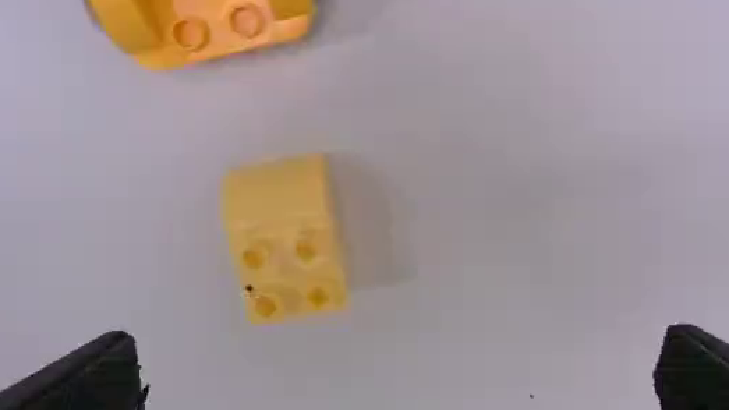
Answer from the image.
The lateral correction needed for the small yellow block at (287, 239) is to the left.
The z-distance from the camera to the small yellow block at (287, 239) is 16 centimeters.
